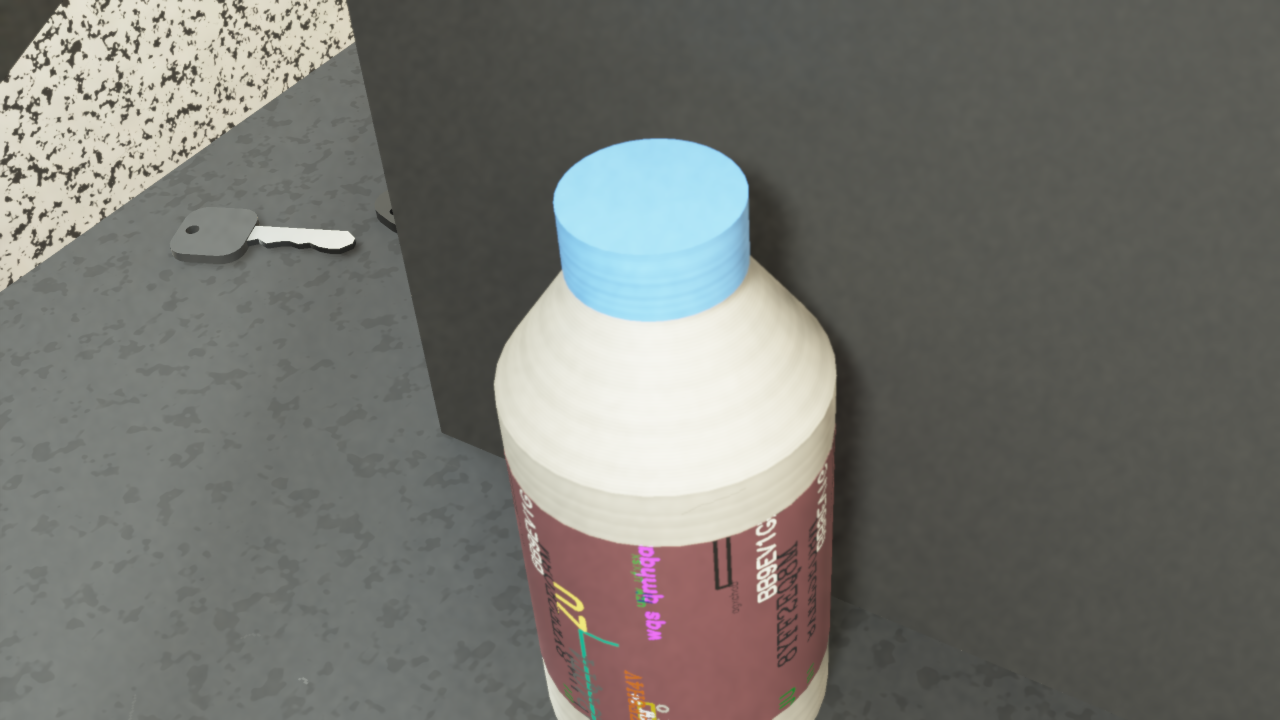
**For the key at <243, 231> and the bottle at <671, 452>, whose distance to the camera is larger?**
The key

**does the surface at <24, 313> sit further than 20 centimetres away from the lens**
Yes

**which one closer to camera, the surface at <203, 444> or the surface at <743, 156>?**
The surface at <743, 156>

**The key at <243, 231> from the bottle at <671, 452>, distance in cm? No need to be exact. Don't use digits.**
Twenty-three centimetres

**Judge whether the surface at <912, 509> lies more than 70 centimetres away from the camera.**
No

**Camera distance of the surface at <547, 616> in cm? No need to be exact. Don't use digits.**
Twenty-eight centimetres

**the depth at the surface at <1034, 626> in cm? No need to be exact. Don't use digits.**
Twenty-nine centimetres

